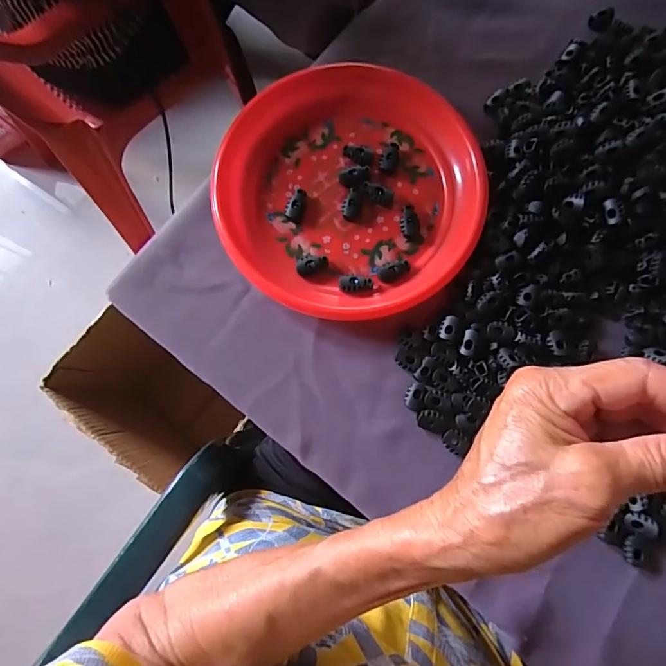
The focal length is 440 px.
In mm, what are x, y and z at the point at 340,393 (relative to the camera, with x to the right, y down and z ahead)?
(6, 51, 373)

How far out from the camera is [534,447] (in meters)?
0.17

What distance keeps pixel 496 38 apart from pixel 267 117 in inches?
9.35

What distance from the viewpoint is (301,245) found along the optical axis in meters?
0.39

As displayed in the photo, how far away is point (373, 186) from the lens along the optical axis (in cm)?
39.3

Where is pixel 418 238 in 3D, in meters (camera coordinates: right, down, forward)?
(0.075, -0.084, 0.391)

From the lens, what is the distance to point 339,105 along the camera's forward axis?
16.12 inches

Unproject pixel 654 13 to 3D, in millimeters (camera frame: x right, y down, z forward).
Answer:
(312, -310, 429)

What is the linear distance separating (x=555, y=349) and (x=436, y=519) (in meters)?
0.23

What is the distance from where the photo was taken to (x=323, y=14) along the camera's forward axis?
49.2 centimetres

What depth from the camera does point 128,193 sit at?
0.81 meters

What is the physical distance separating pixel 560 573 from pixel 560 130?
359 millimetres

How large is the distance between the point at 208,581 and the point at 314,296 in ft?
0.73

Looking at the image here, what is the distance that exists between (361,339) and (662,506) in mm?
269

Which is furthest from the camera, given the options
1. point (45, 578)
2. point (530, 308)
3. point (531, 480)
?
point (45, 578)

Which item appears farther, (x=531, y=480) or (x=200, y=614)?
(x=200, y=614)

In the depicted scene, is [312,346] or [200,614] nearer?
[200,614]

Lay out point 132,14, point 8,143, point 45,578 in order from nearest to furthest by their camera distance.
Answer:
point 132,14, point 45,578, point 8,143

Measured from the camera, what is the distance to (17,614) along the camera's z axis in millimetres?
916

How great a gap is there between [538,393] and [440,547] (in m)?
0.07

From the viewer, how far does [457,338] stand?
365 millimetres

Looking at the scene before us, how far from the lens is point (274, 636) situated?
231 millimetres

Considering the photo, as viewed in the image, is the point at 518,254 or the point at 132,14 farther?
the point at 132,14
